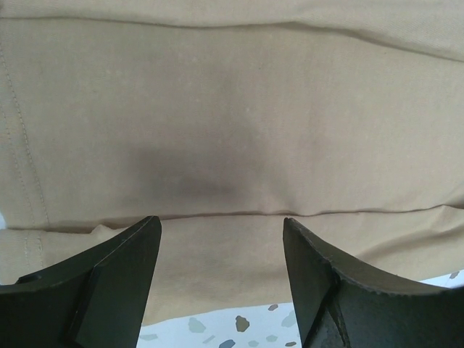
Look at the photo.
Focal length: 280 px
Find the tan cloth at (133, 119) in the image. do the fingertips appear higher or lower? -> lower
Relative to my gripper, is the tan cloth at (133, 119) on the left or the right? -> left
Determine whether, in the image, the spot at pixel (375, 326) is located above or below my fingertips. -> below
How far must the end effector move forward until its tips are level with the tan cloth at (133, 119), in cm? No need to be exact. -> 4 cm
